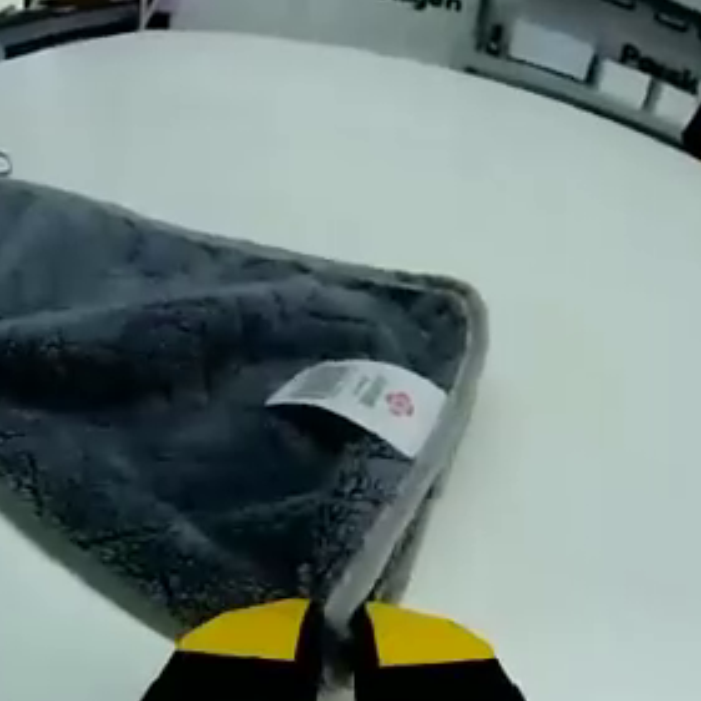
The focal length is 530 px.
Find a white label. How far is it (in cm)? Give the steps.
Position in the image: (385, 400)
Opposite edges: (299, 372), (435, 423)
Size in pixels = sqrt((435 - 299)^2 + (423 - 372)^2) = 145 px
Actual size: about 4.6 cm
Depth = focal length * actual size / size in pixels = 530 * 4.6 / 145 = 16.8 cm
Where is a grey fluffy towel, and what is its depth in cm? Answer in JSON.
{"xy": [91, 352], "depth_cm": 17.4}
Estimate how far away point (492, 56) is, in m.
2.062
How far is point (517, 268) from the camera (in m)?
0.294
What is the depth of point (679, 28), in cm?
174.7
